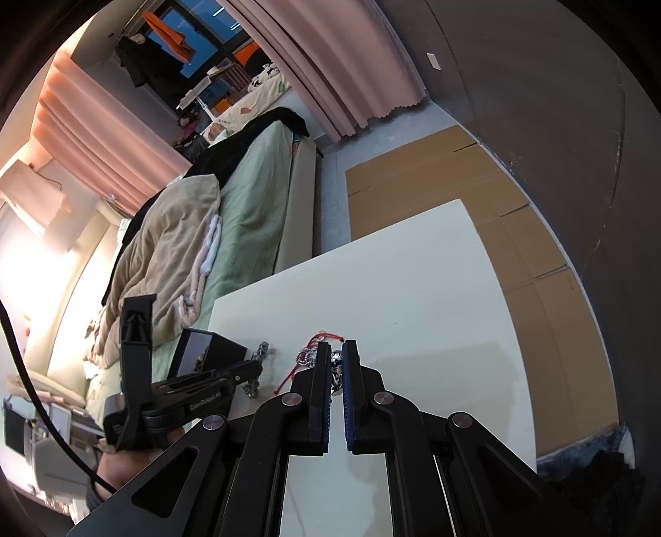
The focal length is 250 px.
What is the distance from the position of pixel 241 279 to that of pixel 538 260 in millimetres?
794

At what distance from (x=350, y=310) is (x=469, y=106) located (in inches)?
41.70

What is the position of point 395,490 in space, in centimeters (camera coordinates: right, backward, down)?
(1.5, -4.7, 5.2)

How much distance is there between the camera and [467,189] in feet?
2.647

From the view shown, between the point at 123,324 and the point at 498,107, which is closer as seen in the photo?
the point at 123,324

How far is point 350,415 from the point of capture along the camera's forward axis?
3.08 inches

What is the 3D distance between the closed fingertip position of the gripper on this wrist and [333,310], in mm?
159

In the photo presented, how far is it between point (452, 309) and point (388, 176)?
104.3 centimetres

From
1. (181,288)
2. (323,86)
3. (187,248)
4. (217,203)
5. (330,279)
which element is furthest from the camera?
(323,86)

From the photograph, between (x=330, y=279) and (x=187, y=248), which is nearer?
(x=330, y=279)

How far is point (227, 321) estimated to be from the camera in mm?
397

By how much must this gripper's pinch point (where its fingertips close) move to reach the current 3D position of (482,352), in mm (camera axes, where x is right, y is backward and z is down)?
(119, -47, 18)

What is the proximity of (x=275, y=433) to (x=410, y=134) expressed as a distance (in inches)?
58.53

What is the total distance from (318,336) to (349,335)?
40 mm

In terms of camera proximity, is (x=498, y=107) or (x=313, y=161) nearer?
(x=498, y=107)

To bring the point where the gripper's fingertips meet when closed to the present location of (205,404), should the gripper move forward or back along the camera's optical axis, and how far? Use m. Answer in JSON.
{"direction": "forward", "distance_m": 0.034}

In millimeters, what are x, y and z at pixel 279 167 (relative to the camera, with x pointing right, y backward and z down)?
(-216, -909, -456)

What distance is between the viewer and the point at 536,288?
1.716 ft

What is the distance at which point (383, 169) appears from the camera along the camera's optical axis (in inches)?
44.90

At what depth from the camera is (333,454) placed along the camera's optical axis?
0.658ft

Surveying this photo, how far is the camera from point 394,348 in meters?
0.225

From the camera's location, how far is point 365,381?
3.76 inches

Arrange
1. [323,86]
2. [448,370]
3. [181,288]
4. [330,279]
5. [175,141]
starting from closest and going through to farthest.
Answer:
[448,370] → [330,279] → [181,288] → [323,86] → [175,141]

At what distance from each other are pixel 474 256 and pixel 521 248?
0.566 meters

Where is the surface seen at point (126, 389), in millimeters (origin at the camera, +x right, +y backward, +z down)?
(-153, -128, 78)

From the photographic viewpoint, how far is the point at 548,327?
46.1 cm

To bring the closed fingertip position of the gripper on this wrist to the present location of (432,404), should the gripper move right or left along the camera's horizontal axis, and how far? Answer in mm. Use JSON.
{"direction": "right", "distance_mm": 79}
